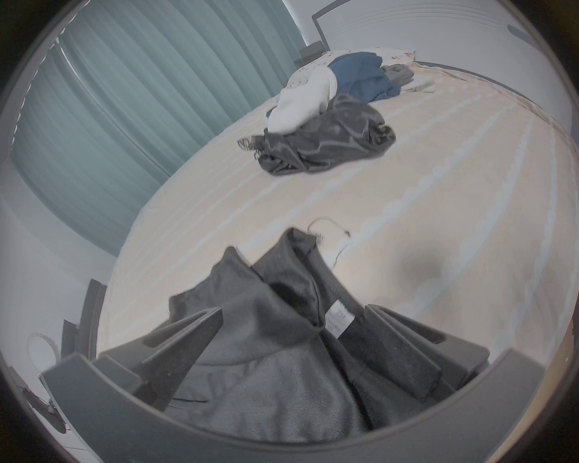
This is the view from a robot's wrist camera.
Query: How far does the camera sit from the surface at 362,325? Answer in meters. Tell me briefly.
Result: Depth: 0.102 meters.
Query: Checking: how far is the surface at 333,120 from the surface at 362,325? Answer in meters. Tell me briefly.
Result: It comes to 0.240 meters.
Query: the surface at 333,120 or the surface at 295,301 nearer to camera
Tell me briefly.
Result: The surface at 295,301.
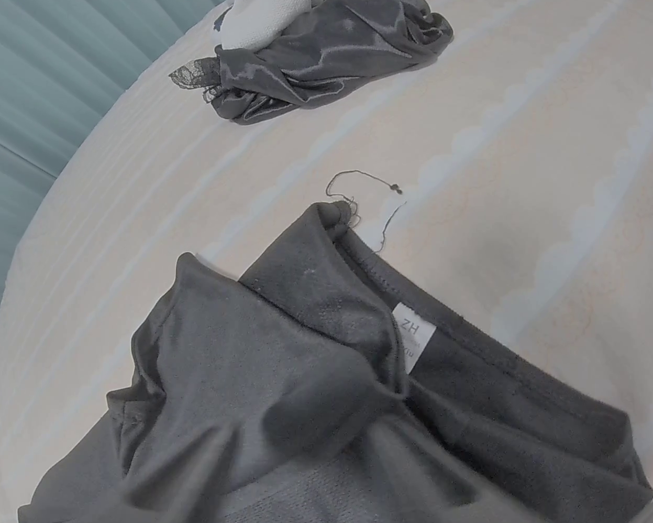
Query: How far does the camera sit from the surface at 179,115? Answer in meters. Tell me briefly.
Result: Depth: 0.336 meters.
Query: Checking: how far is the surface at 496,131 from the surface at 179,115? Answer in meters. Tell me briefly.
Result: It comes to 0.393 meters.
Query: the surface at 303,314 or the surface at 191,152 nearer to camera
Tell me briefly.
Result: The surface at 303,314.
